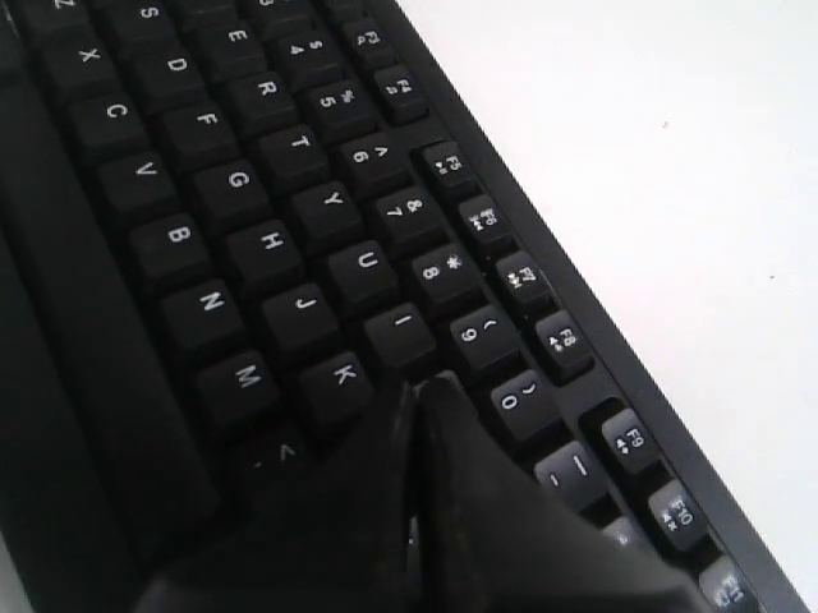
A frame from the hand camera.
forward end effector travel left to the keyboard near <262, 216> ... 0.052 m.
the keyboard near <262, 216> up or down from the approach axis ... Up.
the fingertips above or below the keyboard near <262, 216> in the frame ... Below.
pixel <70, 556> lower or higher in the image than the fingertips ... Lower.
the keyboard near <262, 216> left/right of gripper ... Left.
